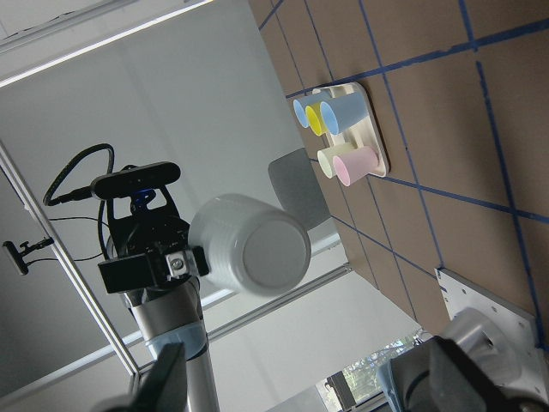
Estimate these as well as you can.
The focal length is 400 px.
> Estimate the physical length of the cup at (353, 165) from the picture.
98mm
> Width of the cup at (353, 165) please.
60mm
